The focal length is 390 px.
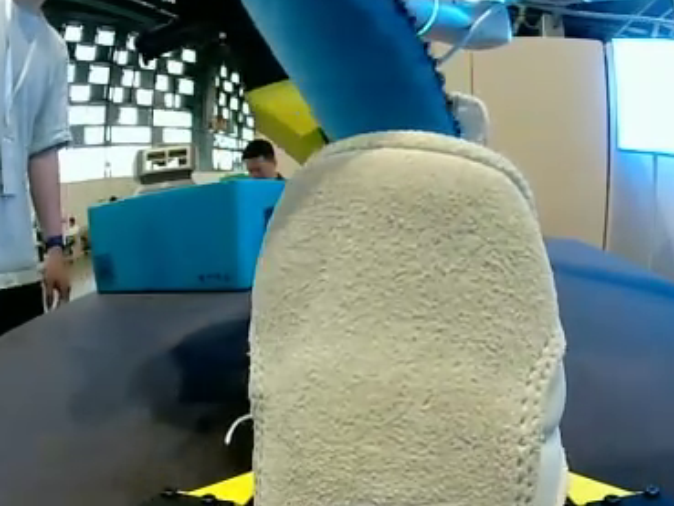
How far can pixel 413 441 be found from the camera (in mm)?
57

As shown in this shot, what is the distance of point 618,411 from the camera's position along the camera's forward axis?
162 millimetres

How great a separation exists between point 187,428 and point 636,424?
0.252 meters

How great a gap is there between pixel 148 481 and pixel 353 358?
0.150 m

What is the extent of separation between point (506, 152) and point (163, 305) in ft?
6.840

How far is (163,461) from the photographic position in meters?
0.159

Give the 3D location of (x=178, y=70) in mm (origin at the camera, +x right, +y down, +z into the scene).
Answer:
(-2938, -3328, 5969)

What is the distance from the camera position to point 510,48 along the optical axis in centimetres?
192.9

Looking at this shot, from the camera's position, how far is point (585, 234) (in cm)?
187.5

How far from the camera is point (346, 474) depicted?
58mm

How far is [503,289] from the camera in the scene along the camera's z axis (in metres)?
0.064

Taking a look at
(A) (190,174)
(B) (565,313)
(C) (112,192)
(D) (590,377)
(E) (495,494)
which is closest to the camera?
(E) (495,494)

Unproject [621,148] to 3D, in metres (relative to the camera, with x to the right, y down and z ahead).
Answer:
(1.432, -0.631, 1.578)

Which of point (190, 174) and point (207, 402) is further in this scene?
point (190, 174)

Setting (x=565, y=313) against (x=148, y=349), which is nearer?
(x=148, y=349)

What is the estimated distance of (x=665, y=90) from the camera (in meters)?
1.294

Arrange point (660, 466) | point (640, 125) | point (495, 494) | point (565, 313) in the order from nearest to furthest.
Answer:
point (495, 494)
point (660, 466)
point (565, 313)
point (640, 125)

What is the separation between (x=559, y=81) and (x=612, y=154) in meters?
0.524

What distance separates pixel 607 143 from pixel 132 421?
2348 millimetres

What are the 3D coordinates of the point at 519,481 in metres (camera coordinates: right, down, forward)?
(0.031, 0.039, 0.052)

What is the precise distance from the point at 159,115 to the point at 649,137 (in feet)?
21.745

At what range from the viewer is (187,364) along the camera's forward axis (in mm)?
275

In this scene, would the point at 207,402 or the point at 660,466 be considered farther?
the point at 207,402
